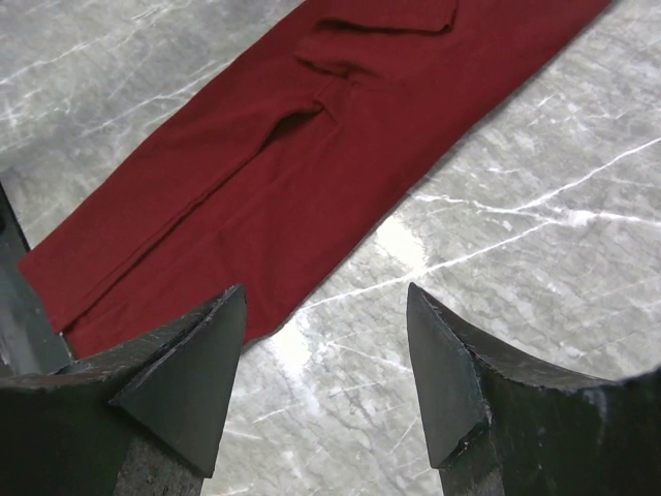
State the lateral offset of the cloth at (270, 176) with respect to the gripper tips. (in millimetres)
62 millimetres left.

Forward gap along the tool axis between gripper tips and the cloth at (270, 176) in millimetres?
218 millimetres.

